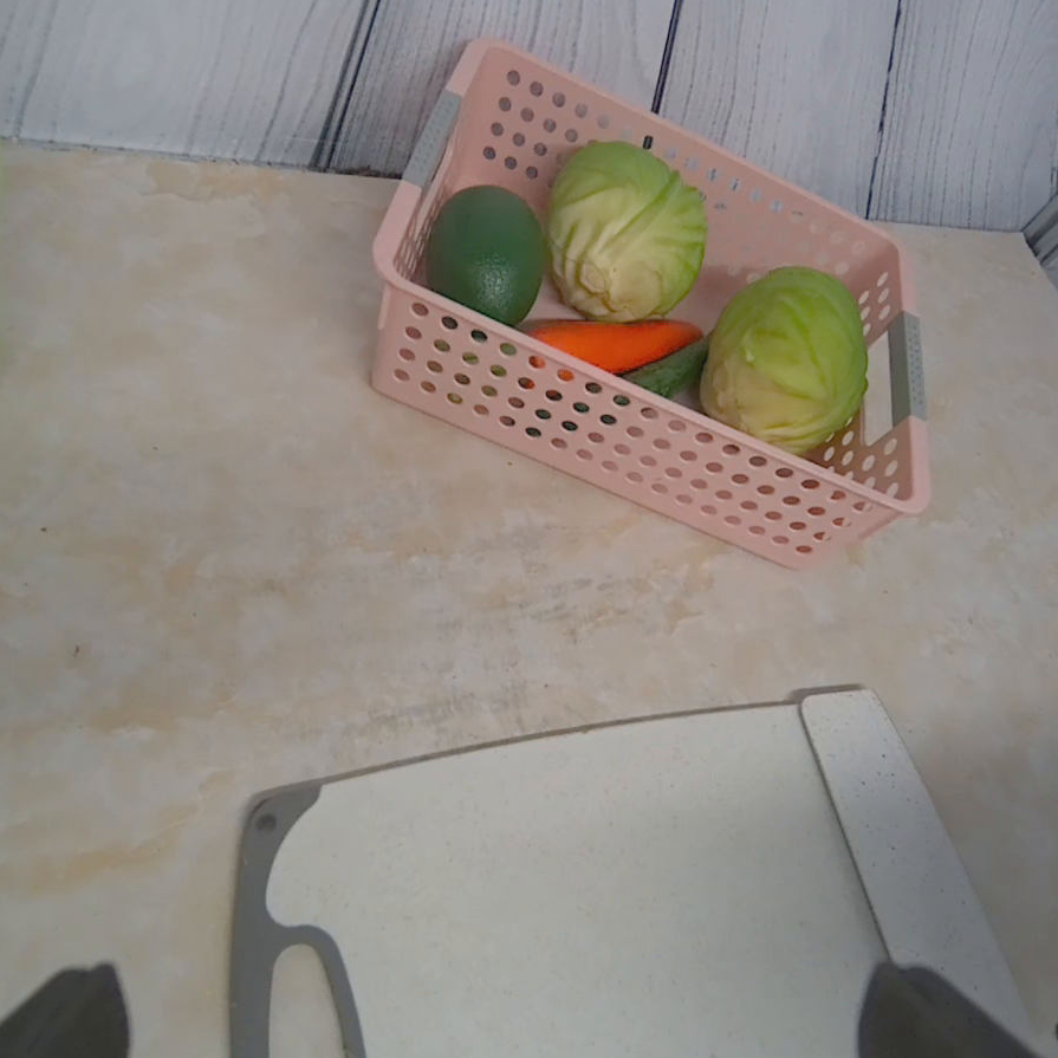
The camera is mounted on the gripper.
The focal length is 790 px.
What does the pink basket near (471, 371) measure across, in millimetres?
about 206 millimetres
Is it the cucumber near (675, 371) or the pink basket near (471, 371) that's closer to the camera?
the pink basket
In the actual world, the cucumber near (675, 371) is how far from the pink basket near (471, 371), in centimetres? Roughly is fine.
about 14 centimetres
